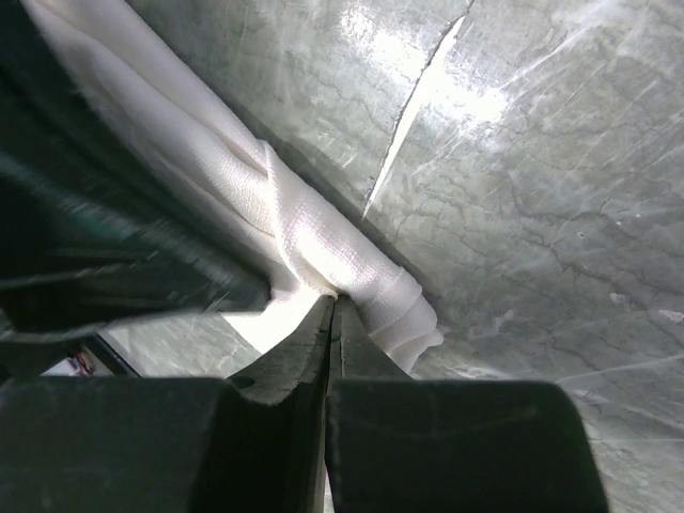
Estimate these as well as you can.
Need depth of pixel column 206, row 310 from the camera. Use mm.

142mm.

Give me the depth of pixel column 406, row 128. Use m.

Its depth is about 0.112m.

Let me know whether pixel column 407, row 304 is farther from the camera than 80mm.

Yes.

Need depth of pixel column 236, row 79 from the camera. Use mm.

Close to 137mm.

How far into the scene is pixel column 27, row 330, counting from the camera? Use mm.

Its depth is about 134mm.

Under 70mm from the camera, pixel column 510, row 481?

Yes.

